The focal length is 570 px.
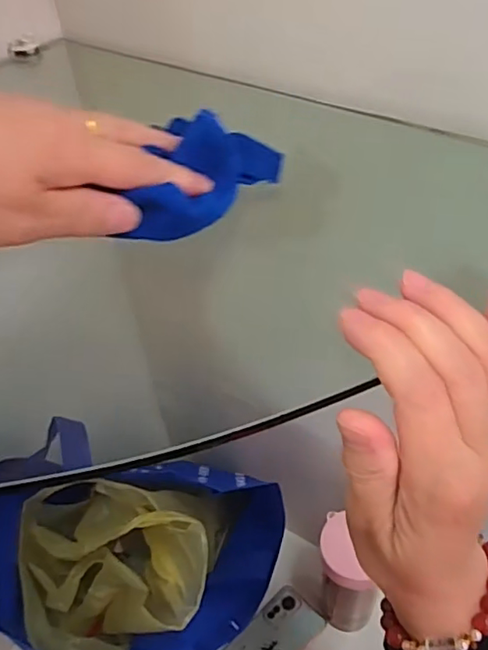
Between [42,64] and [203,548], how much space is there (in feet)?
1.392

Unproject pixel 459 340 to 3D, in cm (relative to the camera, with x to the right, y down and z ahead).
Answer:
(7.9, 0.6, 20.6)

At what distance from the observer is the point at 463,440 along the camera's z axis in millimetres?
199

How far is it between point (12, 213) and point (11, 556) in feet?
1.394

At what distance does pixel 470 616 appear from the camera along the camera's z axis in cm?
24.1

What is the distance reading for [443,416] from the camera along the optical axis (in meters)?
0.197

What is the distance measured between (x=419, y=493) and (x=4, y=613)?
0.456 m

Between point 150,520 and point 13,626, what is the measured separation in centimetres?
15.5

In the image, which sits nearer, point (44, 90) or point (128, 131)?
point (128, 131)

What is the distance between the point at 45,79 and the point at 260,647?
2.151 ft

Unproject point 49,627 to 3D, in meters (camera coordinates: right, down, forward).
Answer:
(-0.204, 0.318, 0.582)

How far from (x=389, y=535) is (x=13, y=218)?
0.602ft

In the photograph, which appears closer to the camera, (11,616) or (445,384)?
(445,384)

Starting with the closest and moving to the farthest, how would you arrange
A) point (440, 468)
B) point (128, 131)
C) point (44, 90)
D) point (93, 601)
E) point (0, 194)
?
1. point (440, 468)
2. point (0, 194)
3. point (128, 131)
4. point (44, 90)
5. point (93, 601)

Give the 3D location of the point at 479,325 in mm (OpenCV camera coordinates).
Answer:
(89, 1, 213)

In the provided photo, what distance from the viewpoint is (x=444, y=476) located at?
195mm

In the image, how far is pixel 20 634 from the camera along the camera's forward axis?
0.521m

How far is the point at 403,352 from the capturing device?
0.201 m

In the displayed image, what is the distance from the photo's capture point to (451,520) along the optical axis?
0.199 m

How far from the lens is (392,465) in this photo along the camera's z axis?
0.661 feet

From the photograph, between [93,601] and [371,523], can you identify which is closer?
[371,523]

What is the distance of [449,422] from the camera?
0.197 metres

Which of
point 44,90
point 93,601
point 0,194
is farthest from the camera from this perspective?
point 93,601
